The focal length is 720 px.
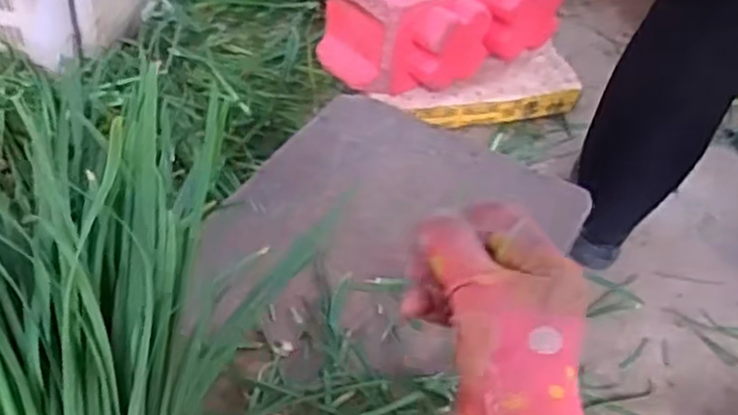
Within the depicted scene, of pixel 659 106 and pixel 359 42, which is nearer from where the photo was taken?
pixel 659 106

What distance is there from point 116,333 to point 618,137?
2.234 ft

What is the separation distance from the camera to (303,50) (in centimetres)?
114.8

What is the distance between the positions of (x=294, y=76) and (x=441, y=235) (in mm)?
810

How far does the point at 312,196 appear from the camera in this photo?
70.1 centimetres

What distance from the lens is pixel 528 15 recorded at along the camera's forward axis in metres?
1.086

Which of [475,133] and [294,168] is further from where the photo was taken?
[475,133]

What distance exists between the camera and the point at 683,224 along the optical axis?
40.02 inches

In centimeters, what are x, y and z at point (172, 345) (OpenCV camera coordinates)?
(-10.0, 7.0, 35.4)

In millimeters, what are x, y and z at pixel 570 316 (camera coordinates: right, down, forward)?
(90, 49, 330)

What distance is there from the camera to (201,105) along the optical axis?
1.004 metres

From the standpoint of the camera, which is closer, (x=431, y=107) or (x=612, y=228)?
(x=612, y=228)

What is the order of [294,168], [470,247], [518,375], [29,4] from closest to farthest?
[518,375], [470,247], [294,168], [29,4]

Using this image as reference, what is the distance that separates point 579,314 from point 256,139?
74.4 cm

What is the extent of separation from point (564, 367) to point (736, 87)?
599mm

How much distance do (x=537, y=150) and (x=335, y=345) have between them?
598 millimetres

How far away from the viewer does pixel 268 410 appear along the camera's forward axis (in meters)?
0.536

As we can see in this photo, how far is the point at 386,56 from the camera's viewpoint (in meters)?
1.020

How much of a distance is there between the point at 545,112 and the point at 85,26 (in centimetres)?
69.4

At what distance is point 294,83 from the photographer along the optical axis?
1118mm

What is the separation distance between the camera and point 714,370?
34.32 inches

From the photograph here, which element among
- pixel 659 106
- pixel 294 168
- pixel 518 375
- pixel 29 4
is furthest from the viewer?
pixel 29 4

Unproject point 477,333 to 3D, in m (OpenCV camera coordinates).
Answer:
(0.047, 0.055, 0.317)
